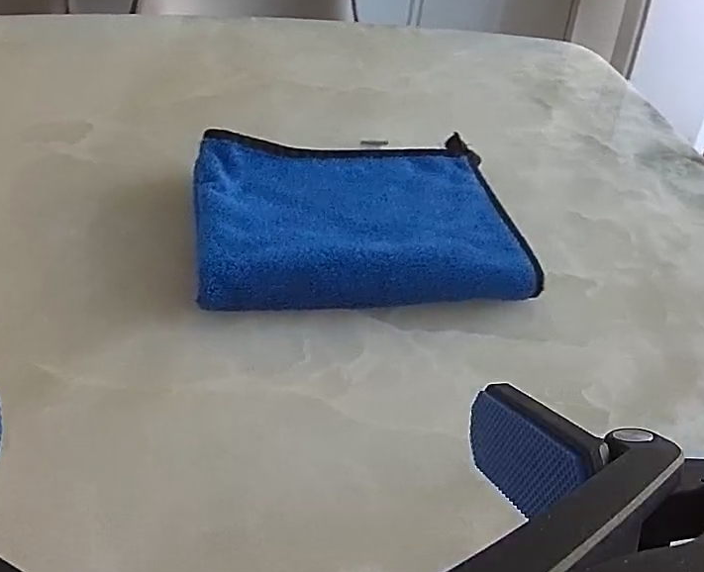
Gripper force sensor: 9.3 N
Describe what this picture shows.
A folded blue towel with black edging lies on a pale marbled table, with part of a black gripper with a blue textured pad at the lower right.

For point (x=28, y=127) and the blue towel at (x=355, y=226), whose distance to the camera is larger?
Point (x=28, y=127).

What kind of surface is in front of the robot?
A pale, marble-patterned tabletop

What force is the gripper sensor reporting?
The gripper force sensor reports 9.3 N.

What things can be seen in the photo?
A folded blue towel, a marbled table, and part of a gripper

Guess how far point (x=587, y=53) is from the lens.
Approx. 77.6 centimeters.

